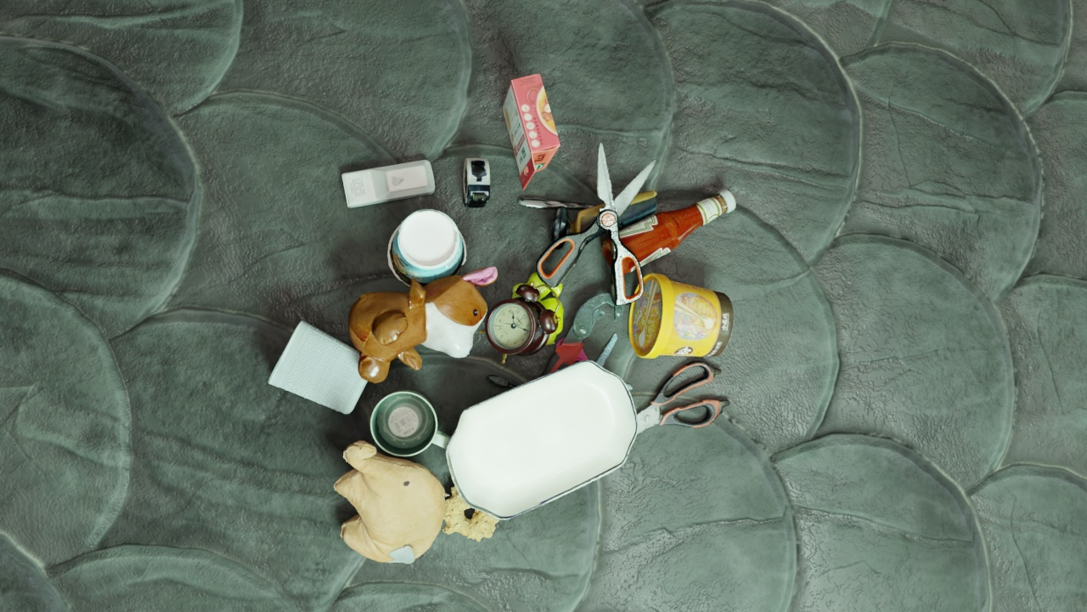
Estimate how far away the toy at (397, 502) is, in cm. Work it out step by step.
Opposite edges: (372, 444), (372, 560)
Actual size ≈ 14.7 cm
Size in pixels = 560 - 444 = 116 px
Focal length ≈ 780 px
Distance = focal length * actual size / size in pixels = 780 * 14.7 / 116 = 98.8 cm
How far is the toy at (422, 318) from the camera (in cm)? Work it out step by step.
Opposite edges: (348, 319), (497, 277)
Actual size ≈ 20.1 cm
Size in pixels = sqrt((497 - 348)^2 + (319 - 277)^2) = 155 px
Distance = focal length * actual size / size in pixels = 780 * 20.1 / 155 = 101.1 cm
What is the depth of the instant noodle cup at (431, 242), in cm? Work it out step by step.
Opposite edges: (387, 246), (466, 246)
Actual size ≈ 10.5 cm
Size in pixels = 466 - 387 = 79 px
Distance = focal length * actual size / size in pixels = 780 * 10.5 / 79 = 103.7 cm
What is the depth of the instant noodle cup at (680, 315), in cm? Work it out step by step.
Opposite edges: (628, 315), (732, 315)
Actual size ≈ 14.6 cm
Size in pixels = 732 - 628 = 104 px
Distance = focal length * actual size / size in pixels = 780 * 14.6 / 104 = 109.5 cm
